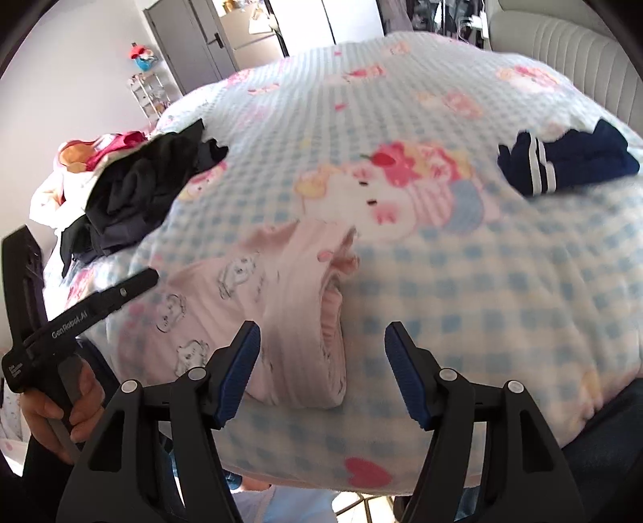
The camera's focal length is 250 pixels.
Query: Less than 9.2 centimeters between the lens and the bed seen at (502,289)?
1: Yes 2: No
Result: 2
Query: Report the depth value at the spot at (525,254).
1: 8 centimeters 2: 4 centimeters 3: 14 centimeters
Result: 3
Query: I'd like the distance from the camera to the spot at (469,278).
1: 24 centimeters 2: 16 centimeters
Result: 2
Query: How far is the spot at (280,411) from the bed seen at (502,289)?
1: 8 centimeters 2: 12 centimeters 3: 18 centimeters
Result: 3
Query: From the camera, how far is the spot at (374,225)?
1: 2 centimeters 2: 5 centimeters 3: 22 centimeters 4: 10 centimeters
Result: 3
